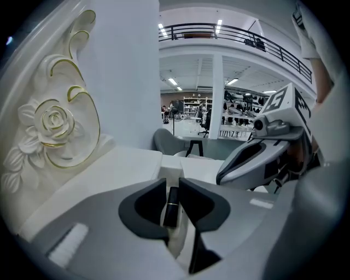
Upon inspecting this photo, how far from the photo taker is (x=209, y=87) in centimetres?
358.7

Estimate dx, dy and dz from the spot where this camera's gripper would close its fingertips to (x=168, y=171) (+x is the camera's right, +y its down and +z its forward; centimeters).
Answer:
(-1.9, 1.3, 5.0)

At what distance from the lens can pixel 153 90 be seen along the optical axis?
1.470ft

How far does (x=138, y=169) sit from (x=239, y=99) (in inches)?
106.10

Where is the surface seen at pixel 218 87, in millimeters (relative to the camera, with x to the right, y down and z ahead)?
(1160, -1306, 1757)

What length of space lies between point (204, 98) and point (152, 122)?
4.221 m

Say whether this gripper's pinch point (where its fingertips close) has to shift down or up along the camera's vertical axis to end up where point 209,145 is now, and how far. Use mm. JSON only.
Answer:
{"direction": "down", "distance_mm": 129}

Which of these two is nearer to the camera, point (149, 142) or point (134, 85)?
point (134, 85)

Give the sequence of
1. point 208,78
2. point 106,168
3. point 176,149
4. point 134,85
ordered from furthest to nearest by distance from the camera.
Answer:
1. point 208,78
2. point 176,149
3. point 134,85
4. point 106,168

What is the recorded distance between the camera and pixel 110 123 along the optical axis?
0.201 m

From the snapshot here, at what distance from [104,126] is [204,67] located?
383.0 cm

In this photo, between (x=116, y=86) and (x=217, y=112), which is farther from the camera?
(x=217, y=112)

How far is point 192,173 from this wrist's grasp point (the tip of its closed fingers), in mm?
143

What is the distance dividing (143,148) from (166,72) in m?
4.198

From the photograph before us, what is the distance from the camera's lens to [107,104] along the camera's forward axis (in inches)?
7.16

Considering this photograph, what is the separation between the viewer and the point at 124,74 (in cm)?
21.5

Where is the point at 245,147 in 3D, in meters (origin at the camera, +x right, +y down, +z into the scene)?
(0.120, 0.014, 0.111)

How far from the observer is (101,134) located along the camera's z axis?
14.3 centimetres

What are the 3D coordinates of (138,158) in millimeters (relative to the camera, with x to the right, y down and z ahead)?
(-71, 39, 155)

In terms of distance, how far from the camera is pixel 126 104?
257 mm

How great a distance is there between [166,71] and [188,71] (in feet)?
3.274

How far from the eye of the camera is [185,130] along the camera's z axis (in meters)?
3.281

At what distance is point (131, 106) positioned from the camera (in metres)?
0.281

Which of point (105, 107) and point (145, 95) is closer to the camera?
point (105, 107)

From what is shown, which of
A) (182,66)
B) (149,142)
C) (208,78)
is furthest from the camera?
(208,78)

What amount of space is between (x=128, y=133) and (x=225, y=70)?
12.574 ft

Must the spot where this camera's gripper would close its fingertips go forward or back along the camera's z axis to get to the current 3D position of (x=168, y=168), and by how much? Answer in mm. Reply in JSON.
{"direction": "forward", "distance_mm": 48}
